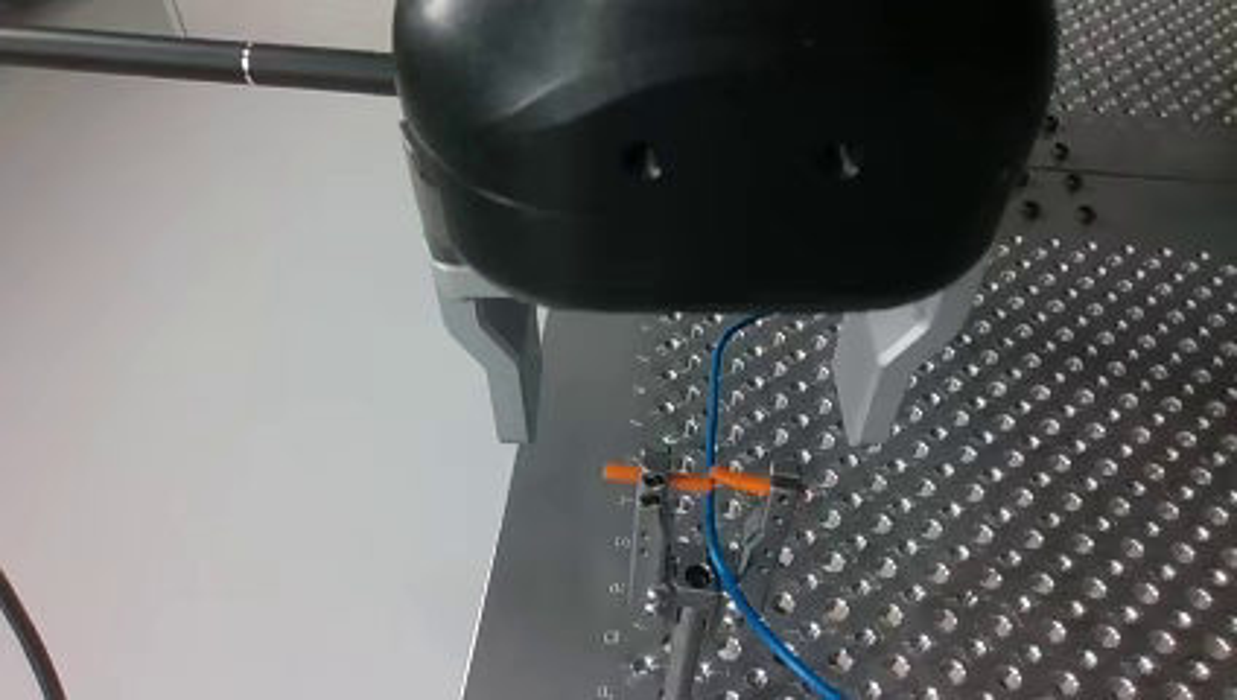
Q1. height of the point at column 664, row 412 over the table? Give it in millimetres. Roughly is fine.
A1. It's 0 millimeters up.

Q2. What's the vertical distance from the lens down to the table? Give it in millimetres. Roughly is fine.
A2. It's 308 millimeters up.

